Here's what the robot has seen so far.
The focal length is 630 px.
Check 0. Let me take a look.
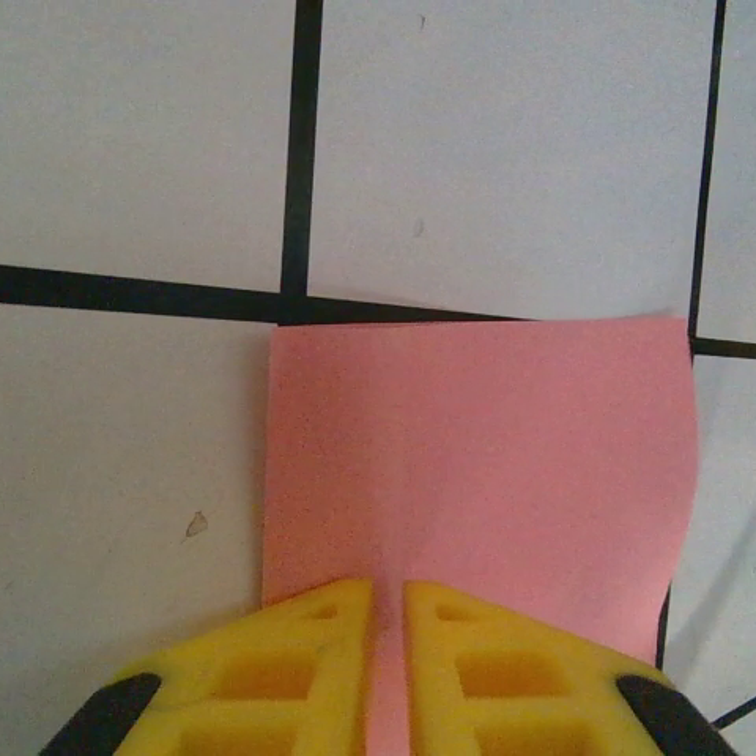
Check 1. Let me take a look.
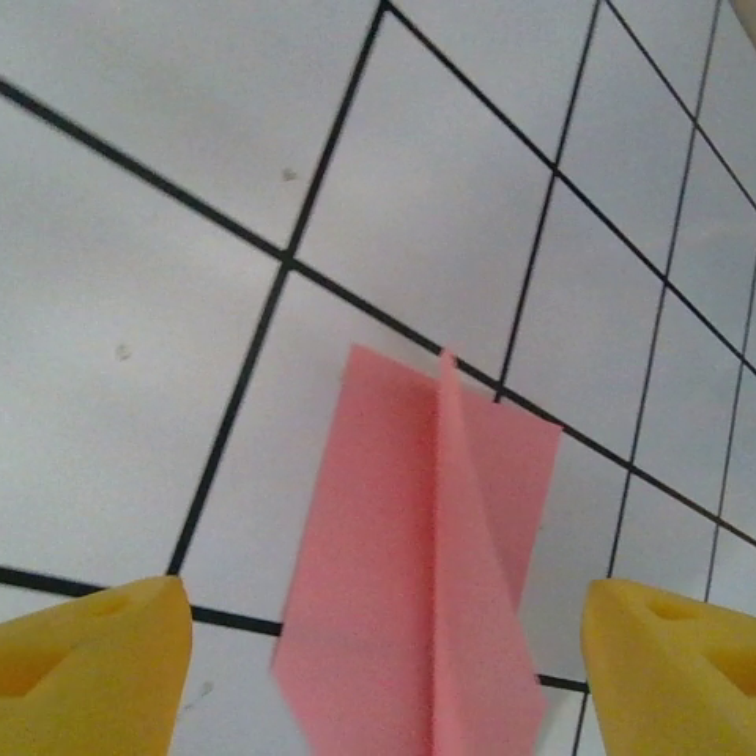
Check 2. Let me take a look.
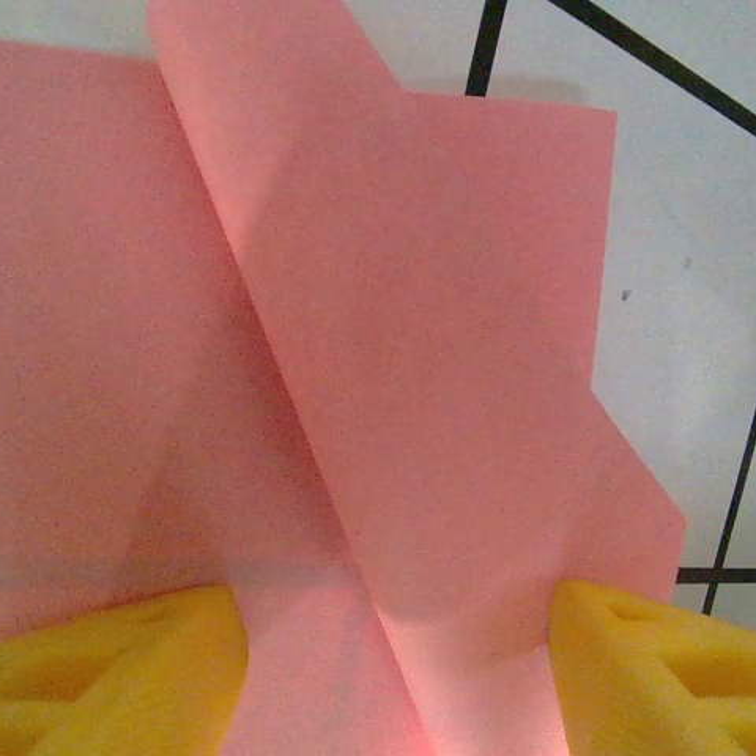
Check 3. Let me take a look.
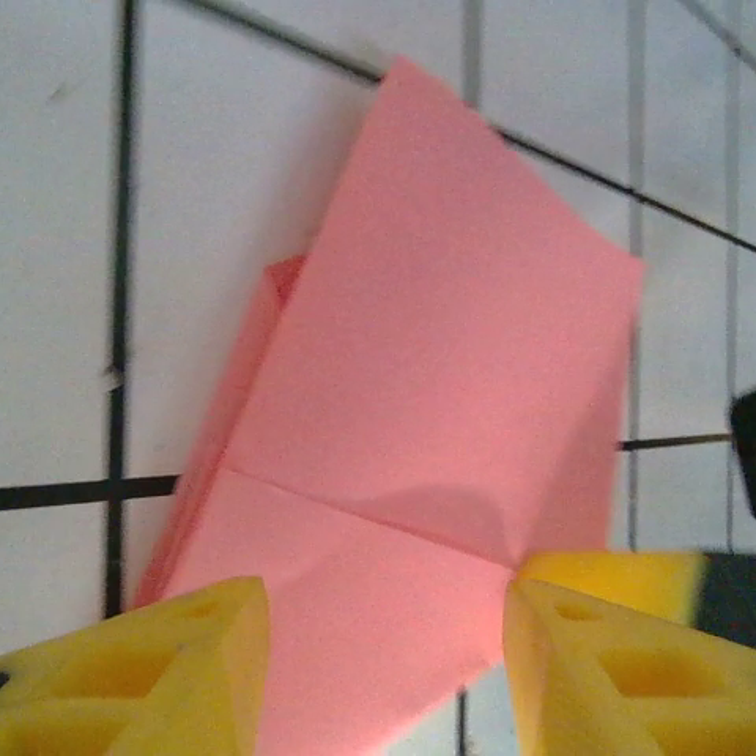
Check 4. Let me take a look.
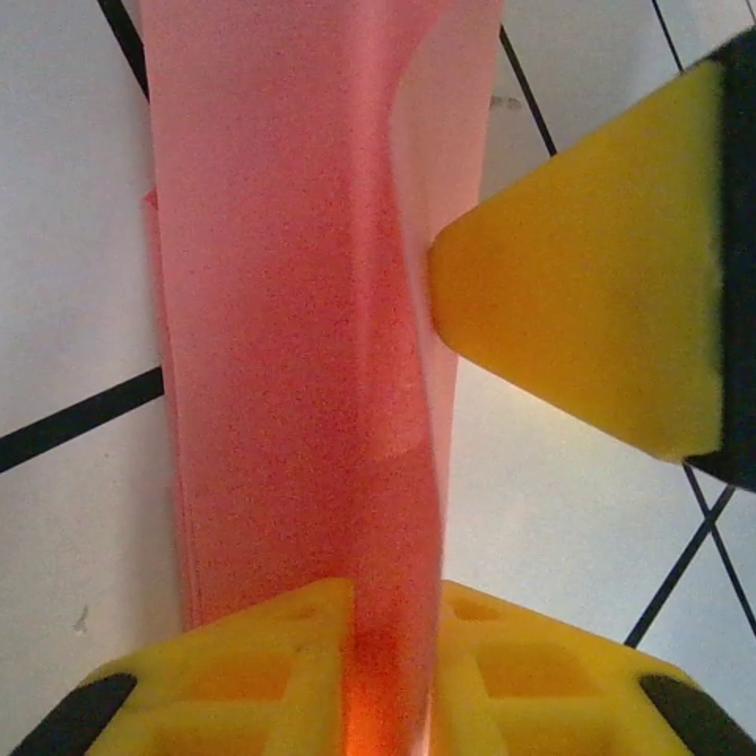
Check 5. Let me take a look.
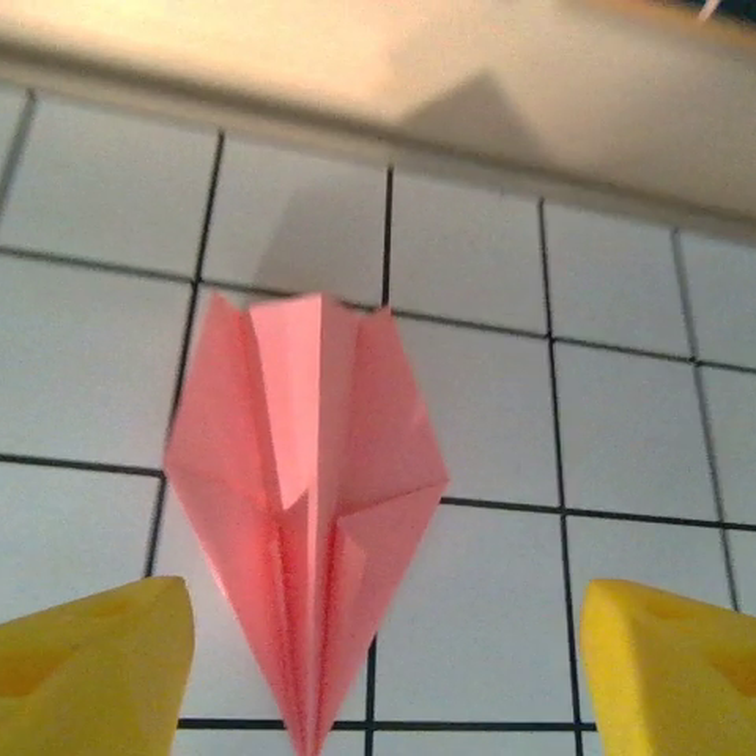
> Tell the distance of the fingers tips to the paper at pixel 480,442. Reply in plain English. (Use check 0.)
The fingertips are 3.1 cm from the paper at pixel 480,442.
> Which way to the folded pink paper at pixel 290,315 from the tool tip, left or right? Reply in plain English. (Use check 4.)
Hmm, left.
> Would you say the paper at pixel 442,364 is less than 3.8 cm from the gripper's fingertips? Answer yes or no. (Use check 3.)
no
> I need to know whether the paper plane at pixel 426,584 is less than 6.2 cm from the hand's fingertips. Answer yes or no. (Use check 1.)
no
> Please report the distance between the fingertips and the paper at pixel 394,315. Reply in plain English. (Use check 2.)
It's 4.4 cm.
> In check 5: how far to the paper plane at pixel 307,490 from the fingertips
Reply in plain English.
It's 17.1 cm.
